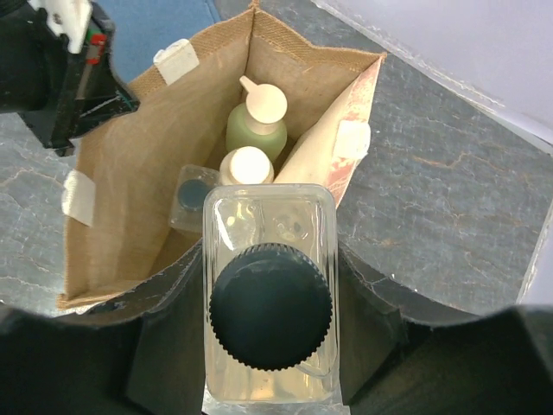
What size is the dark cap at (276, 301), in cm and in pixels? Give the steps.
Actual size: about 3.8 cm
Endpoints: (227, 352), (314, 264)
Size in the image = sqrt((314 - 227)^2 + (352 - 264)^2) = 124 px
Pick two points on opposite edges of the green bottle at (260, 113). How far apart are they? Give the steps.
Actual size: about 7.6 cm
Endpoints: (253, 146), (267, 84)
Size in the image = sqrt((267 - 253)^2 + (146 - 84)^2) = 64 px
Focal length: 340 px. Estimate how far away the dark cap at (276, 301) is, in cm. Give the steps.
Depth = focal length * actual size / size in the image = 340 * 3.8 / 124 = 10.4 cm
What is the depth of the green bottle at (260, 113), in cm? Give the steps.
Depth = focal length * actual size / size in the image = 340 * 7.6 / 64 = 40.4 cm
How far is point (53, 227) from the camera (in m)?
0.49
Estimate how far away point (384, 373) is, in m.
0.07
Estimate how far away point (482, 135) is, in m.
0.65
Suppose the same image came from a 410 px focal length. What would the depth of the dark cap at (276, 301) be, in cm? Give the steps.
Depth = focal length * actual size / size in the image = 410 * 3.8 / 124 = 12.6 cm
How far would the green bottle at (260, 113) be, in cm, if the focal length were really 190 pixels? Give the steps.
Depth = focal length * actual size / size in the image = 190 * 7.6 / 64 = 22.6 cm
